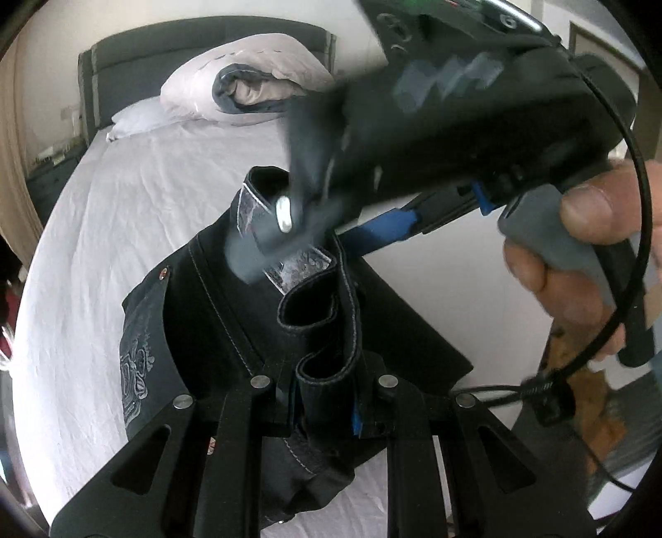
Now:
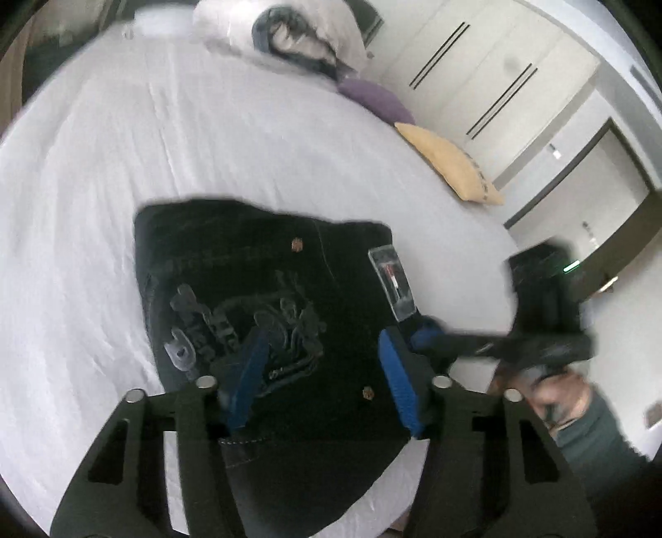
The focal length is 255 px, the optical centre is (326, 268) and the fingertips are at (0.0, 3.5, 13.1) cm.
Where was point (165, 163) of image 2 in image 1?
[164, 238]
